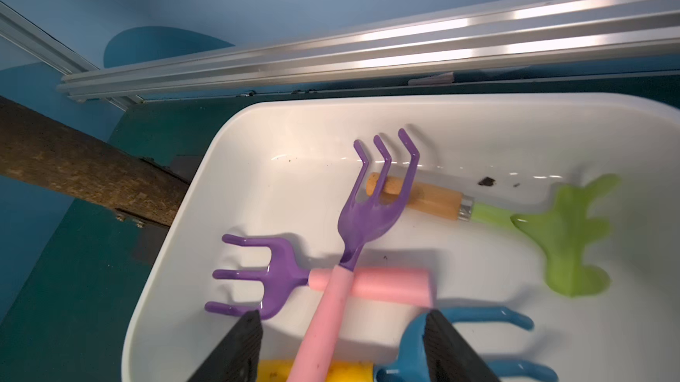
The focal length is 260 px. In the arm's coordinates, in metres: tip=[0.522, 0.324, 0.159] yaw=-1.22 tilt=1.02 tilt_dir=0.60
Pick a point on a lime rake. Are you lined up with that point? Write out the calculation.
Lime rake: at (568, 239)
Where the gripper would land if it went straight down: (398, 342)
Gap right in the image ≈ 0.127 m
Gap up in the image ≈ 0.060 m
Image right, in the arm's axes = (cos(yaw), sin(yaw)) = (cos(-1.22), sin(-1.22)) = (0.344, -0.939)
Image up, in the arm's axes = (-sin(yaw), cos(yaw)) = (0.939, 0.344)
Move = gap right × image right + gap up × image up = 0.127 × (0.344, -0.939) + 0.060 × (0.939, 0.344) = (0.100, -0.099) m
New position = tip + move = (0.522, 0.324) + (0.100, -0.099) = (0.622, 0.225) m
Length of the move = √(0.100² + (-0.099)²) = 0.141 m
Lined up (within 0.02 m)? 0.141 ≥ 0.02, so no
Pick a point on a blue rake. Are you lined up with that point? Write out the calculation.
Blue rake: at (400, 369)
Where the gripper would land if it went straight down: (398, 342)
Gap right in the image ≈ 0.002 m
Gap up in the image ≈ -0.016 m
Image right, in the arm's axes = (cos(yaw), sin(yaw)) = (cos(-1.22), sin(-1.22)) = (0.344, -0.939)
Image up, in the arm's axes = (-sin(yaw), cos(yaw)) = (0.939, 0.344)
Move = gap right × image right + gap up × image up = 0.002 × (0.344, -0.939) + (-0.016) × (0.939, 0.344) = (-0.014, -0.007) m
New position = tip + move = (0.522, 0.324) + (-0.014, -0.007) = (0.508, 0.317) m
Length of the move = √((-0.014)² + (-0.007)²) = 0.016 m
Lined up (within 0.02 m)? 0.016 < 0.02, so yes
